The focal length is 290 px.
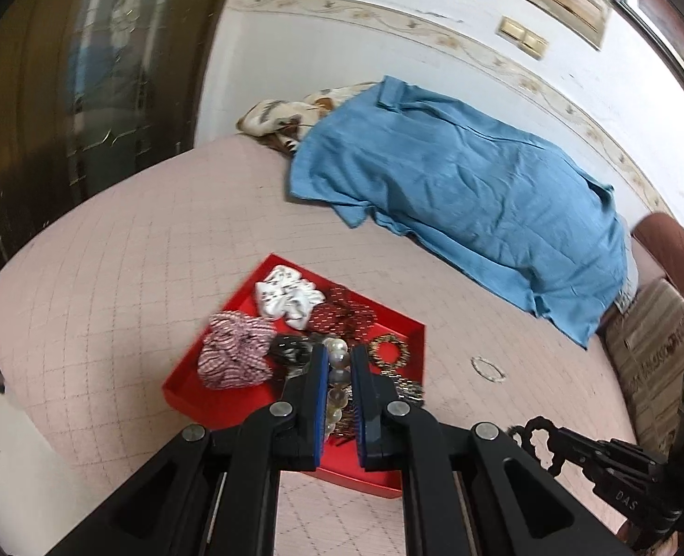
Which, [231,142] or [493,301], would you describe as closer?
[493,301]

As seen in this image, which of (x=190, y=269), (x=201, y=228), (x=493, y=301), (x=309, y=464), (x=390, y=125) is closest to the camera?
(x=309, y=464)

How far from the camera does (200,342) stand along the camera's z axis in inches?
9.56

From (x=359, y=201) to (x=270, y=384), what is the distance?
1.534 ft

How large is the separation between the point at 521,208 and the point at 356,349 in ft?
2.104

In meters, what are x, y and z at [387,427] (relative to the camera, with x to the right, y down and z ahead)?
(0.013, 0.044, 0.075)

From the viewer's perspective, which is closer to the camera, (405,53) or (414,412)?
(414,412)

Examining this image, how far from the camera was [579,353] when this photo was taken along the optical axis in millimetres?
546

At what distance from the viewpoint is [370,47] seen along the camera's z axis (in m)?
0.710

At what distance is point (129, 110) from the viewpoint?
1.996 ft

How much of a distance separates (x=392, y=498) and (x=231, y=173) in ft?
2.155

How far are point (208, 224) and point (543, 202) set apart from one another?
0.731 meters

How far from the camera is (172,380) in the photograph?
0.207 metres

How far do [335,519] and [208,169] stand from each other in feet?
2.214

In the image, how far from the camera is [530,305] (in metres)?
0.602

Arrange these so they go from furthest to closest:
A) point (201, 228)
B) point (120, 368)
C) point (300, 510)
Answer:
point (201, 228)
point (120, 368)
point (300, 510)

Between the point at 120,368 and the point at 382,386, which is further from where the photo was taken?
the point at 120,368

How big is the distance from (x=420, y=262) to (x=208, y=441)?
562 millimetres

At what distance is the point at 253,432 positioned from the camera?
6.9 centimetres

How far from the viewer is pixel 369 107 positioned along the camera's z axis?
713mm

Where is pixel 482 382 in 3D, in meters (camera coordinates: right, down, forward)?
(0.218, 0.162, 0.383)

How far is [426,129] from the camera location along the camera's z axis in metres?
0.680

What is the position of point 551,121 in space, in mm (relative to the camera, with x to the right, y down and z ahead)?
(705, -524, 655)
